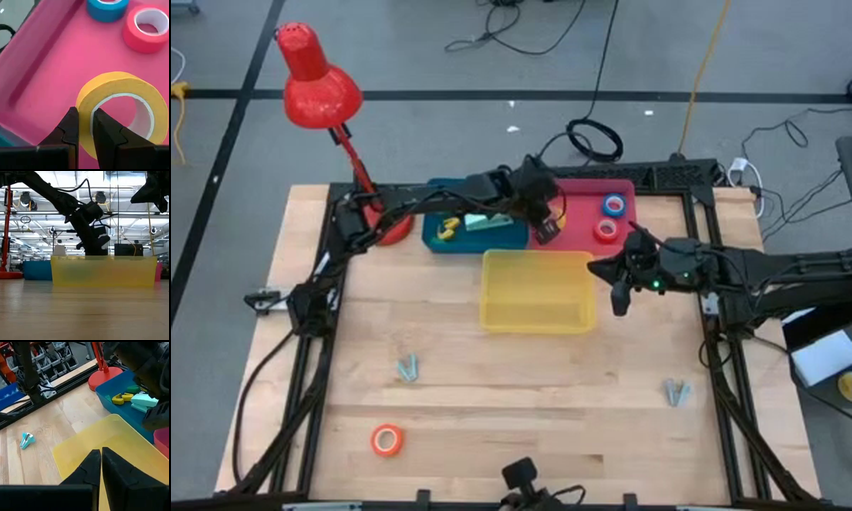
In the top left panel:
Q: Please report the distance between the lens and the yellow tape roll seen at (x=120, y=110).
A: Somewhere near 17.6 centimetres.
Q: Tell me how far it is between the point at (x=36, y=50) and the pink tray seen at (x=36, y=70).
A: They're about 2.7 centimetres apart.
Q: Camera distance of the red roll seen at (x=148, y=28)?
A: It's 21.0 centimetres away.
